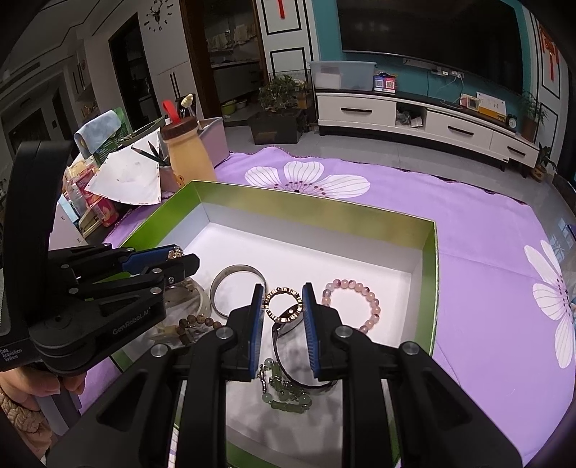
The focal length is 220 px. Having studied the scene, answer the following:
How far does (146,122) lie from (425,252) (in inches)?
166.17

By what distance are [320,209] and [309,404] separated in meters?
0.167

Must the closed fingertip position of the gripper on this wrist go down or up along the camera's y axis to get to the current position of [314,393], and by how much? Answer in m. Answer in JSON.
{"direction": "down", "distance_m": 0.087}

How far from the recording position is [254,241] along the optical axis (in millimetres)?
266

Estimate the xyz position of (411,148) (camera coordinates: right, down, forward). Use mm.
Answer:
(959, -650, 1392)

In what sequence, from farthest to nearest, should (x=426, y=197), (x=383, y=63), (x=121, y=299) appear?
(x=383, y=63), (x=426, y=197), (x=121, y=299)

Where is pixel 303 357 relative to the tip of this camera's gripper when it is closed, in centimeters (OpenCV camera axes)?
(1.4, 6.6, 3.4)

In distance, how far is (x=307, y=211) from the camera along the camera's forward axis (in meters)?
0.211

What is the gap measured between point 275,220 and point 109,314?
18.6 cm

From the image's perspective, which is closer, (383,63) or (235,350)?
(235,350)

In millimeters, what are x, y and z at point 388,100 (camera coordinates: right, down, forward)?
(738, -952, 1238)

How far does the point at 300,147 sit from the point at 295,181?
131.7cm

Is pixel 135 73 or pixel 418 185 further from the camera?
pixel 135 73

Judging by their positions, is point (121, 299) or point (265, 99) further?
point (265, 99)

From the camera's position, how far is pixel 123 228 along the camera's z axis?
334 millimetres

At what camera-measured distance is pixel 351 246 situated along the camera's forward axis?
0.215m

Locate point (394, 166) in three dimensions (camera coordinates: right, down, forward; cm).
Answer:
(69.3, -42.8, 123.3)

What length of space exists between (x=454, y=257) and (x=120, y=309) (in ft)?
1.015

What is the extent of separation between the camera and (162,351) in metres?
0.063

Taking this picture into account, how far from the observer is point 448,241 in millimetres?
225

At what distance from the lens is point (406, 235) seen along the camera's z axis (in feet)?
0.576

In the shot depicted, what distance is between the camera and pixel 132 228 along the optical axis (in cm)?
32.8

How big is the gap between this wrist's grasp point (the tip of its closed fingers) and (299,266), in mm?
104

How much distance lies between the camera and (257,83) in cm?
313.8

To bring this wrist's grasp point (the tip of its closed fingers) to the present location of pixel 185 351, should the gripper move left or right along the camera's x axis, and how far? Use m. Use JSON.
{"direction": "left", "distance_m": 0.040}

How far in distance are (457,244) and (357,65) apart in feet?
5.055

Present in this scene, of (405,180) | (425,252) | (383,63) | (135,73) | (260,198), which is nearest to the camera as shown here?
(425,252)
